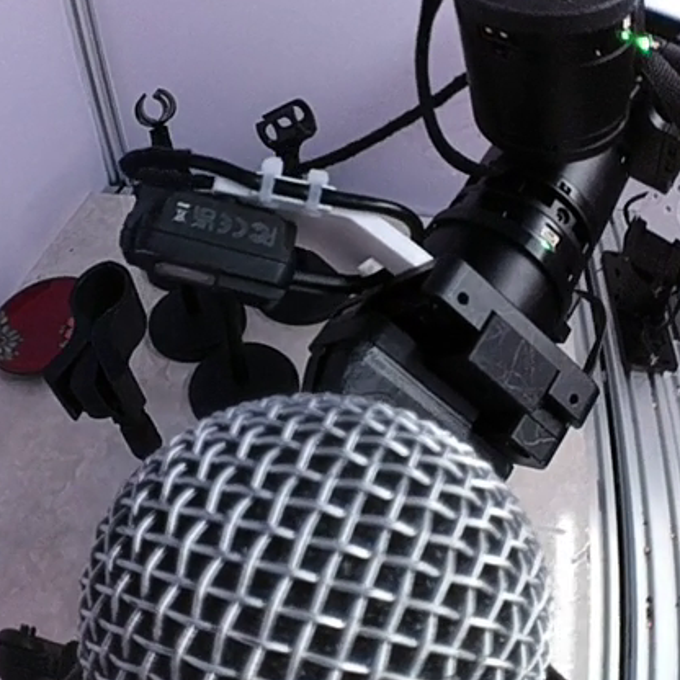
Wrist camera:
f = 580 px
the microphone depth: 0.058 m
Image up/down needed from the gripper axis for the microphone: up
